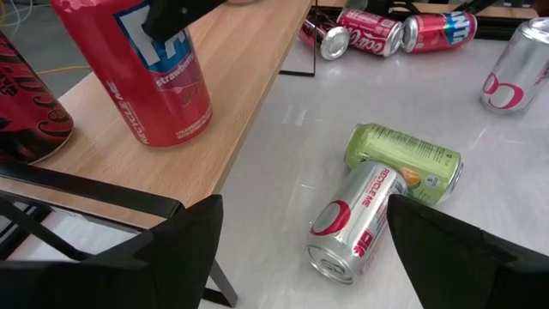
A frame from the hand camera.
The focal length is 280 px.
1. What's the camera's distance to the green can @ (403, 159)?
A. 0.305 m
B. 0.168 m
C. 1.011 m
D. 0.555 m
A
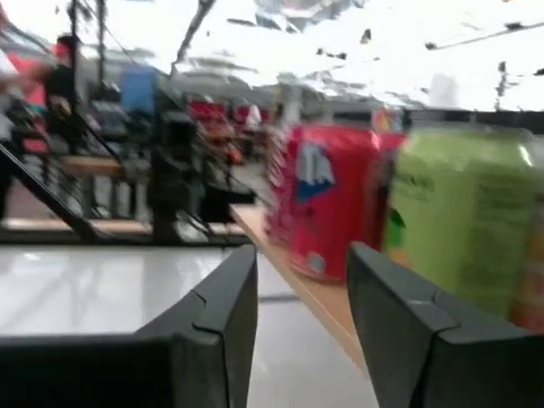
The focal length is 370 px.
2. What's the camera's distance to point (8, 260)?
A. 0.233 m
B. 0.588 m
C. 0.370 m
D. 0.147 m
B
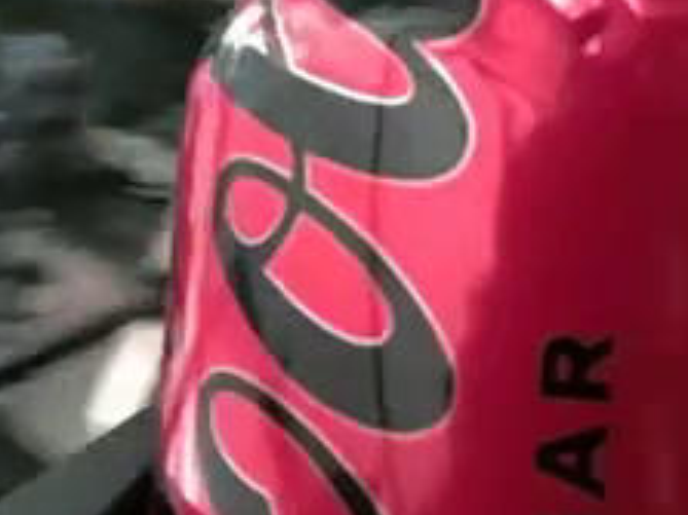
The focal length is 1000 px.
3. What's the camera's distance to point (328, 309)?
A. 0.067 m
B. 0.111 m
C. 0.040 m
A
